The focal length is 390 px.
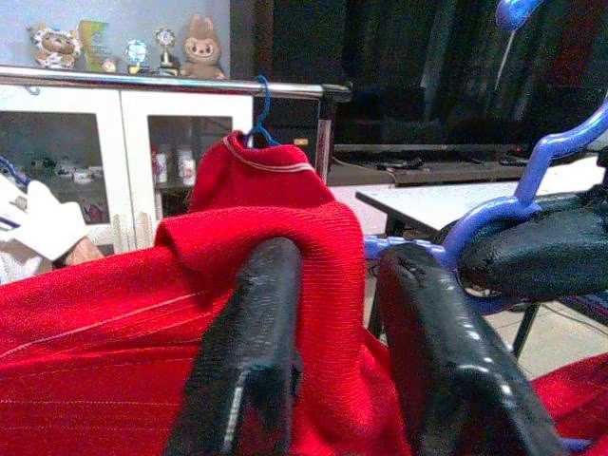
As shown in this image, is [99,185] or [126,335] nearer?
[126,335]

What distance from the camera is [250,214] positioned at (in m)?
0.101

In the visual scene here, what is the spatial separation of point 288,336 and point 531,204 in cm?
10.6

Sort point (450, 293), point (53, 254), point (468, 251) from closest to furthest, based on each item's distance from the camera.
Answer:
point (450, 293) → point (468, 251) → point (53, 254)

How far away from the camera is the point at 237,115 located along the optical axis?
103.6cm

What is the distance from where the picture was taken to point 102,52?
109.4 centimetres

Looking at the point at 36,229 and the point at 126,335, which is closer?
the point at 126,335

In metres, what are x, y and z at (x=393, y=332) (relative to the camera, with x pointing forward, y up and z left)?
(0.085, -0.023, -0.019)

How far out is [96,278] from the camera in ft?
0.355

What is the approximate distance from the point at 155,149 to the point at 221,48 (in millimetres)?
437

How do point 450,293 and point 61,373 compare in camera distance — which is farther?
point 61,373

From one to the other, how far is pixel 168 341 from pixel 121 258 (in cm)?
2.8

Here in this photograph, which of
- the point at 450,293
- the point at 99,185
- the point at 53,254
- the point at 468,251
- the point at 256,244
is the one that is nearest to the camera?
the point at 450,293

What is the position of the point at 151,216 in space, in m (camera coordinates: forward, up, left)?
(1.029, 0.032, 0.415)

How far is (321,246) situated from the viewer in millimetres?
98

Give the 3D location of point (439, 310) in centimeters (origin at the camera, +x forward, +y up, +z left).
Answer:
(6.6, -1.4, -2.3)

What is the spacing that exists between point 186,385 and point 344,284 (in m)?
0.049

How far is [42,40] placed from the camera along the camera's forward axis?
3.408 feet

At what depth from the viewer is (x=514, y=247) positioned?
11.8 cm

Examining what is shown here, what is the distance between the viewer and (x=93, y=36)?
1.075m

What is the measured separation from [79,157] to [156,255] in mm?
1004

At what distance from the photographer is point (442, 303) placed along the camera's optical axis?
0.221ft
